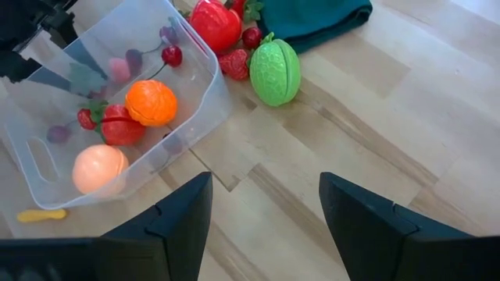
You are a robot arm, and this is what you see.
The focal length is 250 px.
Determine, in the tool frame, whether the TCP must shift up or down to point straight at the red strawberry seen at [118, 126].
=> down
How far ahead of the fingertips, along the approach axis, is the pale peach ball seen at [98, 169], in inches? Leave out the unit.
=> 4.8
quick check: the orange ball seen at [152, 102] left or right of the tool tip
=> left
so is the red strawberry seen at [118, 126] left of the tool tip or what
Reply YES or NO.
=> YES
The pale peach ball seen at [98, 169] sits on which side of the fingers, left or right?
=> left
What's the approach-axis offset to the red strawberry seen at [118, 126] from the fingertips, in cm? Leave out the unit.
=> 15.2
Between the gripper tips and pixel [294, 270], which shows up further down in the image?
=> pixel [294, 270]
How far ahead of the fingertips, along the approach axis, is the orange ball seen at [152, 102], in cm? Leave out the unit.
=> 15.4
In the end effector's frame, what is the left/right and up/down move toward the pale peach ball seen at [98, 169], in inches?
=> left 6.2 and down 2.2
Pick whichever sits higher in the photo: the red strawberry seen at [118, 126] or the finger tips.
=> the red strawberry seen at [118, 126]
